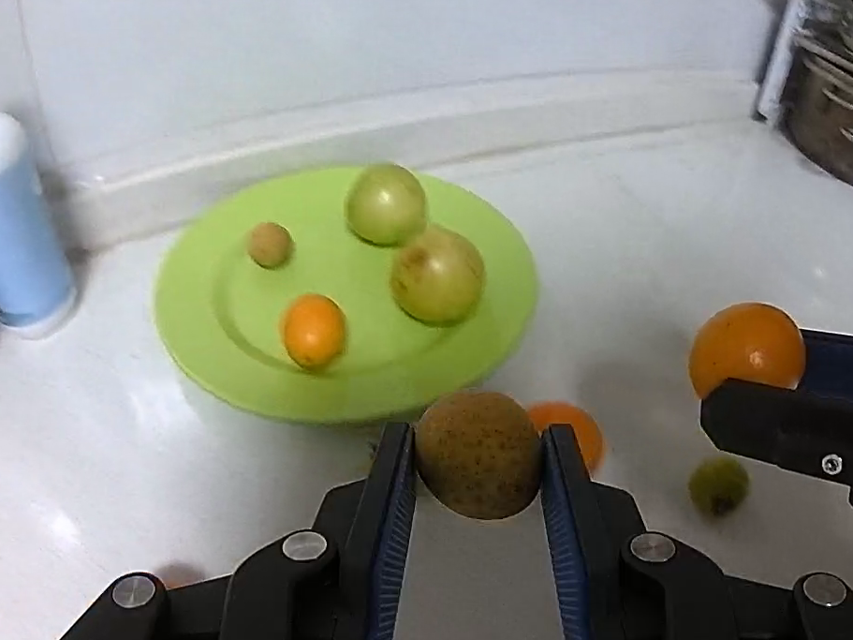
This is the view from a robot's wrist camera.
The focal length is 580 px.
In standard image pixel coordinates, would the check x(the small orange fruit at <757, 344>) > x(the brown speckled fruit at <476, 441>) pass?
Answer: yes
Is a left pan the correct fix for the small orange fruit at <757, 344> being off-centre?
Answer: no
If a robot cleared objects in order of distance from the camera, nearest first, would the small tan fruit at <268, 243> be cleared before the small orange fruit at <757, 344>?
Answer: no
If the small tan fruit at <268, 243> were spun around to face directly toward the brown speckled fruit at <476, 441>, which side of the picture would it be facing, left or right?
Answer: right
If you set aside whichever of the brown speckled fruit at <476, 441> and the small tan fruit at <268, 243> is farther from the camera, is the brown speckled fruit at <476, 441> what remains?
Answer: yes
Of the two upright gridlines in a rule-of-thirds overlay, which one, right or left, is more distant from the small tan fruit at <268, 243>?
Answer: right
